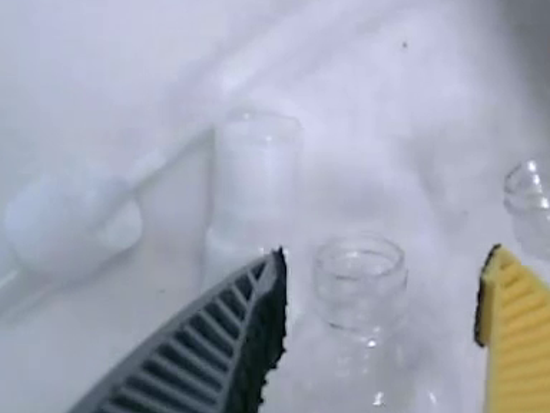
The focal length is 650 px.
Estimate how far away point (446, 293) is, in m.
0.157
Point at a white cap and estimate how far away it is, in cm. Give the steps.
Pixel: (255, 152)
Edge pixels: (212, 194), (296, 202)
Size in pixels = sqrt((296 - 212)^2 + (202 - 194)^2) = 84 px
True size: about 1.9 cm
Distance from the camera = focal length * true size / size in pixels = 650 * 1.9 / 84 = 14.7 cm
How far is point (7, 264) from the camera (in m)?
0.155
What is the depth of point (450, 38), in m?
0.136
